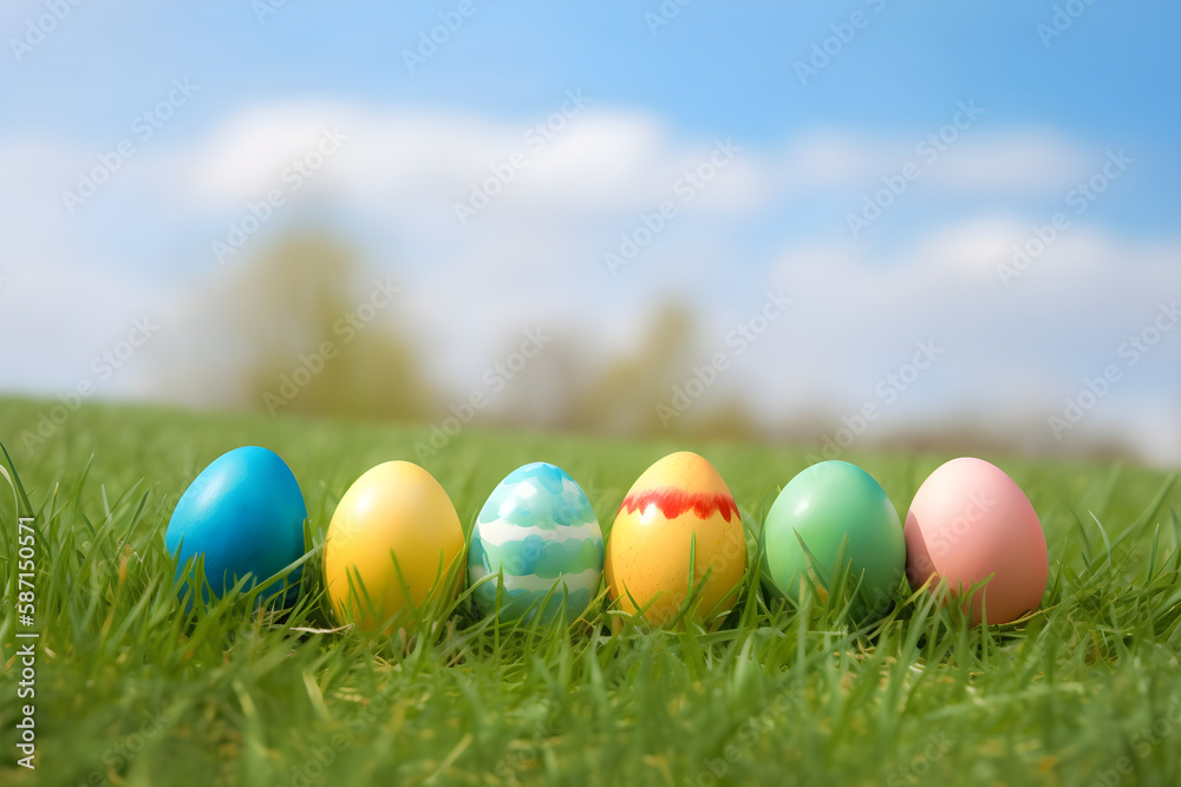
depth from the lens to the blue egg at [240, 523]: 32.1 cm
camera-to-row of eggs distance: 32.7 cm
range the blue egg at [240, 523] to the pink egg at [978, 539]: 23.7 cm
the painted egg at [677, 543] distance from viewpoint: 32.3 cm
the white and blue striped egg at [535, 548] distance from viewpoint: 32.2 cm
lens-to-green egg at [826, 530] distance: 32.8 cm
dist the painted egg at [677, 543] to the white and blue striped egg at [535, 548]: 4.5 cm
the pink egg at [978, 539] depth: 33.3 cm
